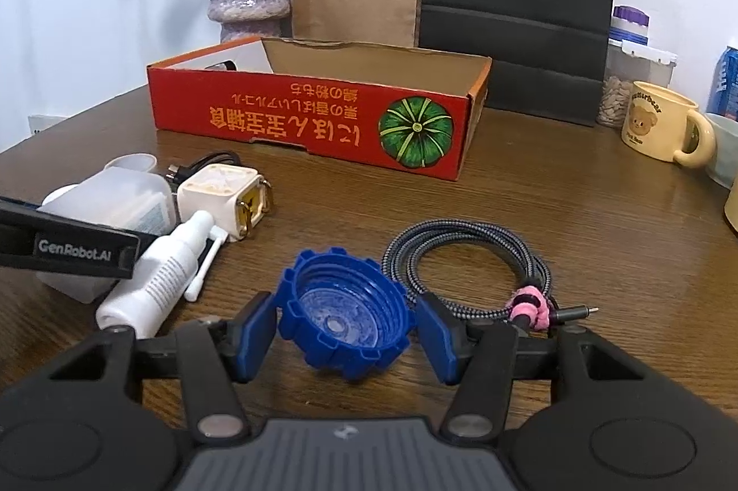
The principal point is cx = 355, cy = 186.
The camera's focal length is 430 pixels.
Q1. What are the camera-frame x, y, z coordinates of the yellow mug, in metres? The axes are x forward, y left, z up.
A1. (0.396, -0.372, 0.099)

